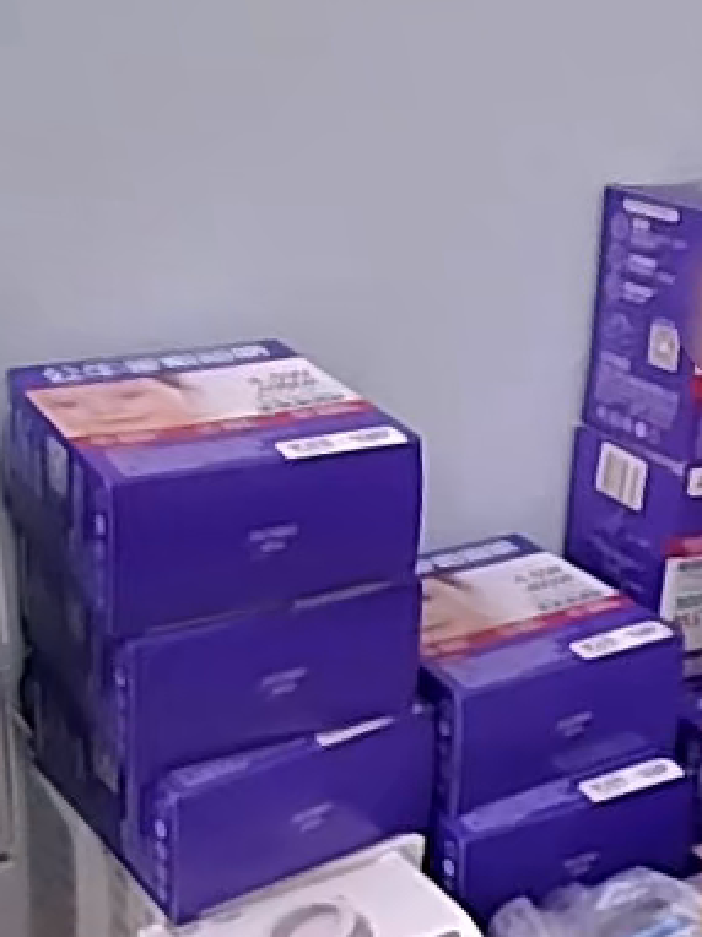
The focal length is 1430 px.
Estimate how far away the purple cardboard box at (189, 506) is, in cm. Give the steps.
Edge pixels: (4, 488), (422, 488)
Actual span ~ 13.0 cm
Span in the image = 422 - 4 = 418 px
Distance from the camera = focal length * actual span / span in the image = 1430 * 13.0 / 418 = 44.5 cm
